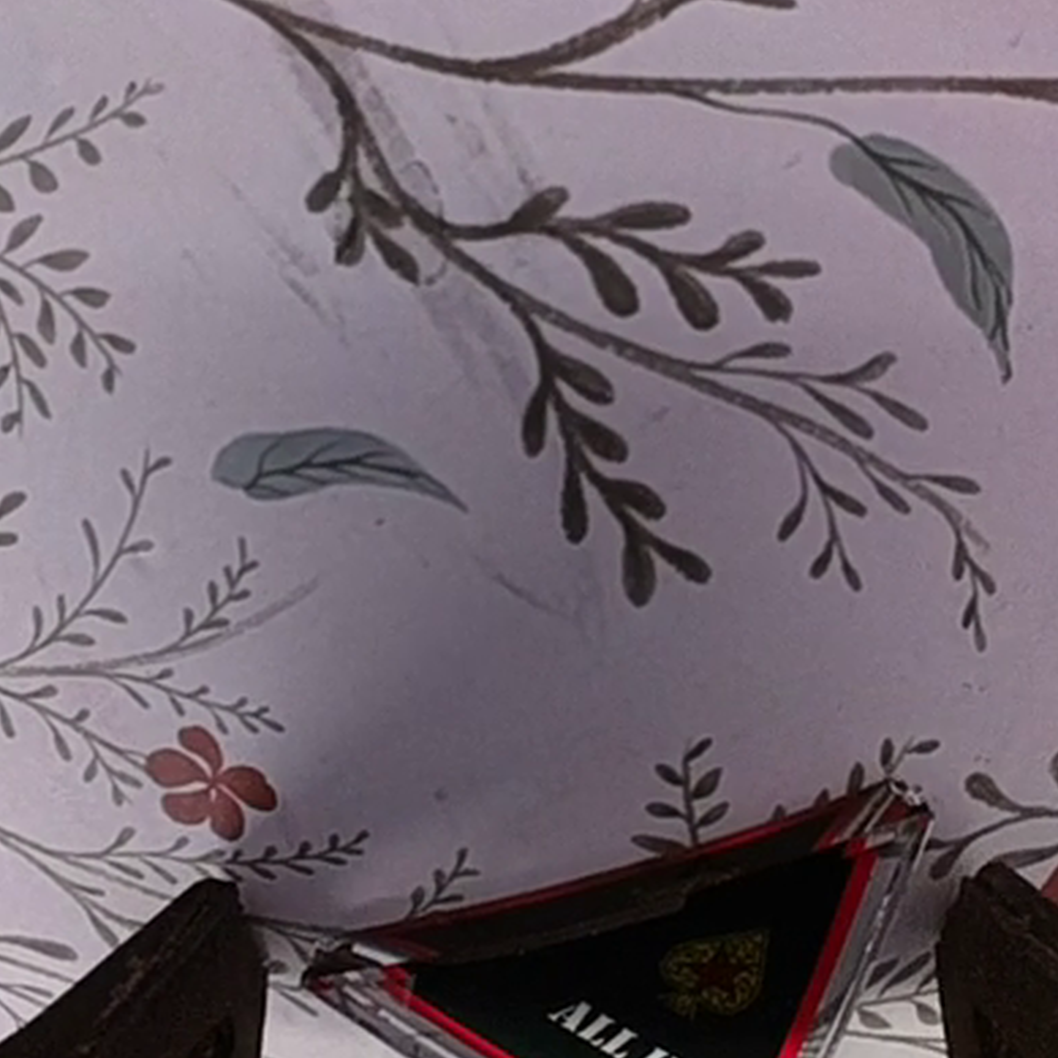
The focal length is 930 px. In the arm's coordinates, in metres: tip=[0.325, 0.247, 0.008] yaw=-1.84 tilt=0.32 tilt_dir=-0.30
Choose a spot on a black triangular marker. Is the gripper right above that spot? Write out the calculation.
Black triangular marker: at (684, 980)
Spot straight below the gripper: (601, 931)
Offset right in the picture ≈ 0.009 m
Offset up in the picture ≈ -0.006 m
Picture right, in the arm's axes = (cos(yaw), sin(yaw)) = (cos(-1.84), sin(-1.84)) = (-0.266, -0.964)
Picture up, in the arm's axes = (-sin(yaw), cos(yaw)) = (0.964, -0.266)
Move = offset right * picture right + offset up * picture up = 0.009 * (-0.266, -0.964) + (-0.006) * (0.964, -0.266) = (-0.008, -0.007) m
Goal = tip + move = (0.325, 0.247) + (-0.008, -0.007) = (0.317, 0.240) m
Distance to move = sqrt((-0.008)^2 + (-0.007)^2) = 0.011 m
Lined up (within 0.02 m)? 0.011 < 0.02, so yes
